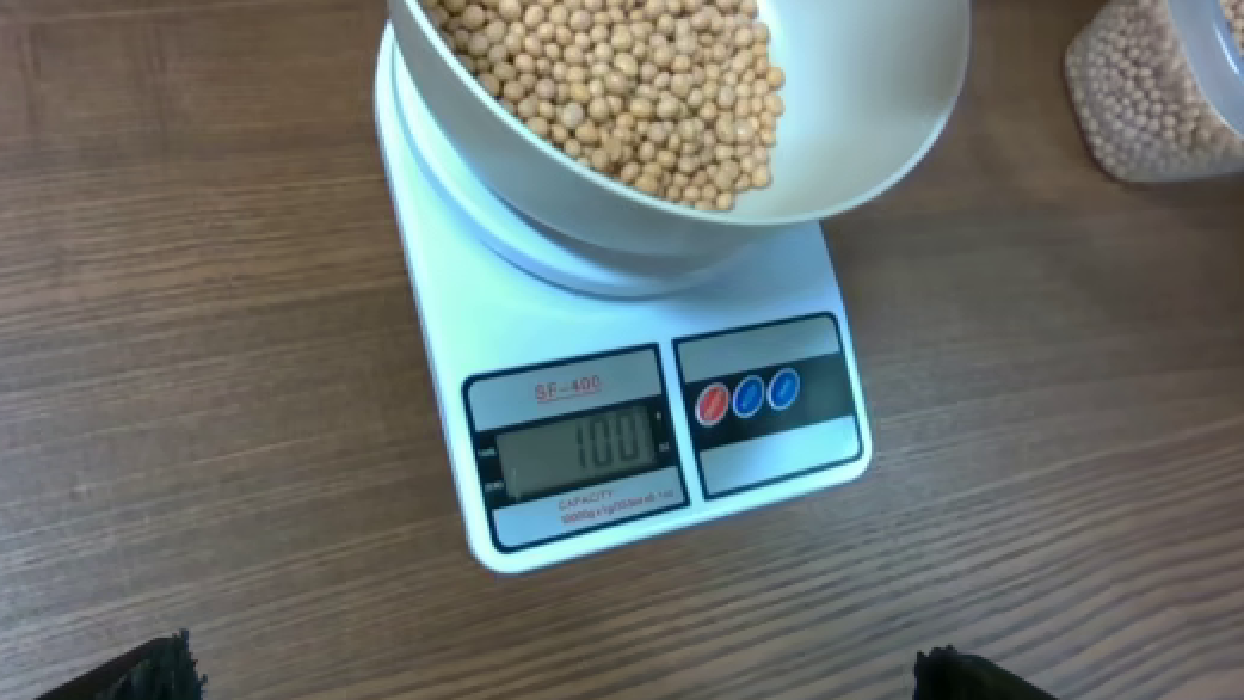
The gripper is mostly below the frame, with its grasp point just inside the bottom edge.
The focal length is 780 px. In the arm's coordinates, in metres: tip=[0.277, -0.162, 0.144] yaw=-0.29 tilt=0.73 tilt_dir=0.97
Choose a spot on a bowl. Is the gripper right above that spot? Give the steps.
Bowl: at (870, 37)
Going straight down, the gripper lands at: (438, 630)
Offset right in the picture ~ 0.117 m
Offset up in the picture ~ 0.183 m
Picture right, in the arm's axes = (cos(yaw), sin(yaw)) = (cos(-0.29), sin(-0.29)) = (0.958, -0.286)
Picture up, in the arm's axes = (-sin(yaw), cos(yaw)) = (0.286, 0.958)
Move = offset right * picture right + offset up * picture up = 0.117 * (0.958, -0.286) + 0.183 * (0.286, 0.958) = (0.164, 0.142) m
New position = tip + move = (0.277, -0.162) + (0.164, 0.142) = (0.441, -0.020) m
Distance to move = sqrt(0.164**2 + 0.142**2) = 0.217 m
Lined up (within 0.02 m)? 0.217 >= 0.02, so no
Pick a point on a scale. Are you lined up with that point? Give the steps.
Scale: at (653, 409)
Going straight down, the gripper lands at: (438, 630)
Offset right in the picture ~ 0.064 m
Offset up in the picture ~ 0.071 m
Picture right, in the arm's axes = (cos(yaw), sin(yaw)) = (cos(-0.29), sin(-0.29)) = (0.958, -0.286)
Picture up, in the arm's axes = (-sin(yaw), cos(yaw)) = (0.286, 0.958)
Move = offset right * picture right + offset up * picture up = 0.064 * (0.958, -0.286) + 0.071 * (0.286, 0.958) = (0.082, 0.050) m
New position = tip + move = (0.277, -0.162) + (0.082, 0.050) = (0.359, -0.112) m
Distance to move = sqrt(0.082**2 + 0.050**2) = 0.096 m
Lined up (within 0.02 m)? 0.096 >= 0.02, so no
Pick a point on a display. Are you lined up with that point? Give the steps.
Display: at (588, 447)
Going straight down, the gripper lands at: (438, 630)
Offset right in the picture ~ 0.043 m
Offset up in the picture ~ 0.058 m
Picture right, in the arm's axes = (cos(yaw), sin(yaw)) = (cos(-0.29), sin(-0.29)) = (0.958, -0.286)
Picture up, in the arm's axes = (-sin(yaw), cos(yaw)) = (0.286, 0.958)
Move = offset right * picture right + offset up * picture up = 0.043 * (0.958, -0.286) + 0.058 * (0.286, 0.958) = (0.058, 0.043) m
New position = tip + move = (0.277, -0.162) + (0.058, 0.043) = (0.335, -0.119) m
Distance to move = sqrt(0.058**2 + 0.043**2) = 0.072 m
Lined up (within 0.02 m)? 0.072 >= 0.02, so no
